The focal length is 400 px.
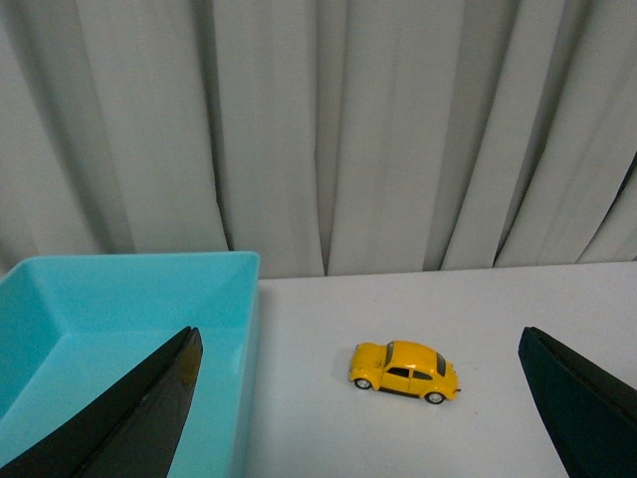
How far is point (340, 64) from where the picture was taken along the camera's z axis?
0.407m

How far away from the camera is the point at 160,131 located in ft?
1.366

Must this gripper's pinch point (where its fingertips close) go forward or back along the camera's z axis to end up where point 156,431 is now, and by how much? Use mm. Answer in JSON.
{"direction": "back", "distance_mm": 23}

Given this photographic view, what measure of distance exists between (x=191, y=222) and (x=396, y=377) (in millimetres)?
294

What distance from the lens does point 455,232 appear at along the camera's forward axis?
0.531 metres

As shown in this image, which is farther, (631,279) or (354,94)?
(631,279)

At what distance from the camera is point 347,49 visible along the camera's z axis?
1.280 ft

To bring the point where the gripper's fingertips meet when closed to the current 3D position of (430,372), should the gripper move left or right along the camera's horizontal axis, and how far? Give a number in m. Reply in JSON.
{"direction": "right", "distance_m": 0.096}

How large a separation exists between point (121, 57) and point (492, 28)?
36.9cm

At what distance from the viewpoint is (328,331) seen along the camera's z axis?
461 mm

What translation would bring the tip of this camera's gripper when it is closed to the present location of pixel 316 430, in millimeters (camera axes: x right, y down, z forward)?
(-11, 146, 255)

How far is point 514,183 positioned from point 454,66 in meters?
0.174

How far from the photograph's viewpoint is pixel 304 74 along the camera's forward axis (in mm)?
388

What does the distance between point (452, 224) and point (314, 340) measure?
24.8 cm

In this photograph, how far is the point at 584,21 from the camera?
0.408 metres

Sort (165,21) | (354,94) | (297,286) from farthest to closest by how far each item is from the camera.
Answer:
(297,286) → (354,94) → (165,21)

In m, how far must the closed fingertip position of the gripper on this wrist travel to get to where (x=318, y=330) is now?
0.369

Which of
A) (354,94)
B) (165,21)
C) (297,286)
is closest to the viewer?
(165,21)

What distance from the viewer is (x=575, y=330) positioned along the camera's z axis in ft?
1.542

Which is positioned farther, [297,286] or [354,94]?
[297,286]

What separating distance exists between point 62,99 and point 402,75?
35.7 centimetres

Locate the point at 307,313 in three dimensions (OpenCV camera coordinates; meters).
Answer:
(-0.014, 0.084, 0.487)

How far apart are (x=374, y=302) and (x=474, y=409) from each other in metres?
0.174

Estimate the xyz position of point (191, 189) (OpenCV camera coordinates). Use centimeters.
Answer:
(-14.5, -6.3, 45.5)

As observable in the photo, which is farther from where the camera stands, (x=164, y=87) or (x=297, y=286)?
(x=297, y=286)

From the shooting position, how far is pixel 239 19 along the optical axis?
360 millimetres

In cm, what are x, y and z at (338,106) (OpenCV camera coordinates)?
(2.2, -15.0, 42.9)
